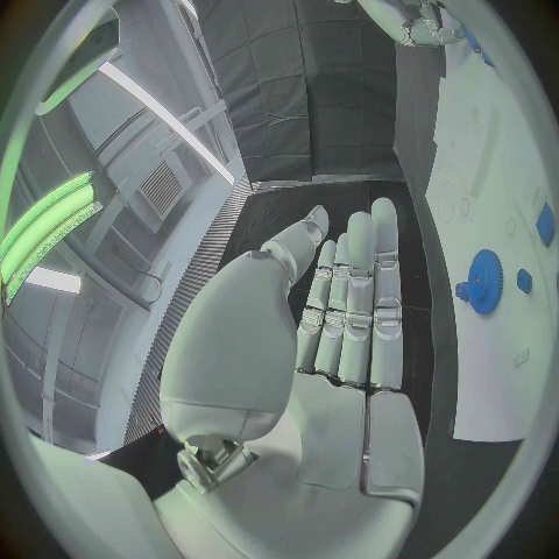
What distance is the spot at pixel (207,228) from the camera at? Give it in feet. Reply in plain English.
The camera is separated from the spot at pixel (207,228) by 4.3 feet.
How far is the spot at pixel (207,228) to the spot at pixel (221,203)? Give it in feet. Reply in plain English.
A string stretched from the spot at pixel (207,228) to the spot at pixel (221,203) would measure 1.0 feet.
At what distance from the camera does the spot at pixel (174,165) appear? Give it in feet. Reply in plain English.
The picture puts the spot at pixel (174,165) at a depth of 4.5 feet.
